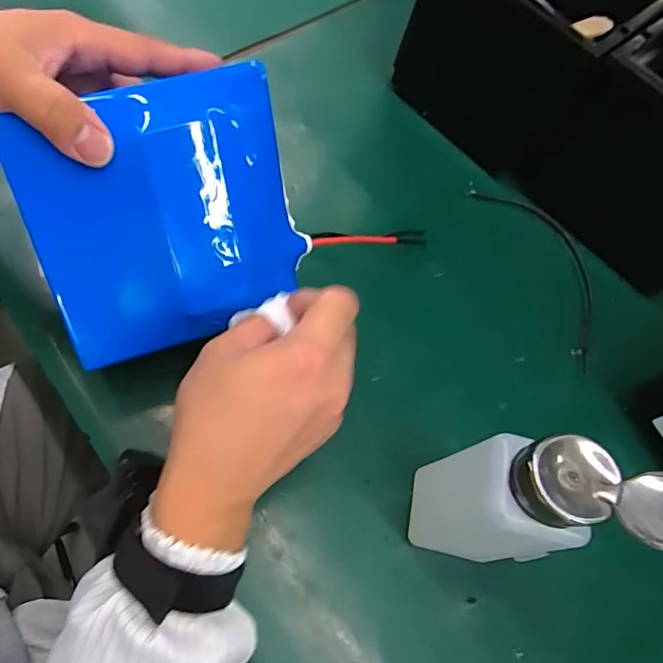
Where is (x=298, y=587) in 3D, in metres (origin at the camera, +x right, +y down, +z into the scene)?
(-0.021, 0.165, 0.295)

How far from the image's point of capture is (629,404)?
1.269 ft

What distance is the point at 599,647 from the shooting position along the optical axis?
31.7cm

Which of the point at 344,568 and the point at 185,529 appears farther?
the point at 344,568

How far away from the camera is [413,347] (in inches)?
15.59

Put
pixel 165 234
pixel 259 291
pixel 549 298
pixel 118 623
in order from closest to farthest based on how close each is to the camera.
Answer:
pixel 118 623
pixel 165 234
pixel 259 291
pixel 549 298

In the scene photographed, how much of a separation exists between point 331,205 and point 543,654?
0.356 m

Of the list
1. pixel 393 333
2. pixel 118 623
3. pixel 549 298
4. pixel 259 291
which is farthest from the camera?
pixel 549 298

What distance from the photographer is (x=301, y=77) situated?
0.491 metres

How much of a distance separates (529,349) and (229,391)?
270mm

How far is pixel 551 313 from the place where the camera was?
16.93 inches

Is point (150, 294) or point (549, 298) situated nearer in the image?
point (150, 294)

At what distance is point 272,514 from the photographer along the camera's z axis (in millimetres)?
309

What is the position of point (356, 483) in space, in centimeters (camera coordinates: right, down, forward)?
(1.6, 10.5, 33.4)

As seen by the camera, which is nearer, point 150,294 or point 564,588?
point 150,294

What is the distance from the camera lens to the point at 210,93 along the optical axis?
0.265 metres

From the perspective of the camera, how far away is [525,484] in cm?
23.3

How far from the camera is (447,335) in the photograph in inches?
16.05

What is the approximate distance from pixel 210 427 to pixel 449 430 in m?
0.206

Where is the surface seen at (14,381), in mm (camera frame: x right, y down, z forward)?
(-333, 51, 462)

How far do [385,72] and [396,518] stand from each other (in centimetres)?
39.9

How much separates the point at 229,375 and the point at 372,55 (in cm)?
40.3

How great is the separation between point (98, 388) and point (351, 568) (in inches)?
8.54
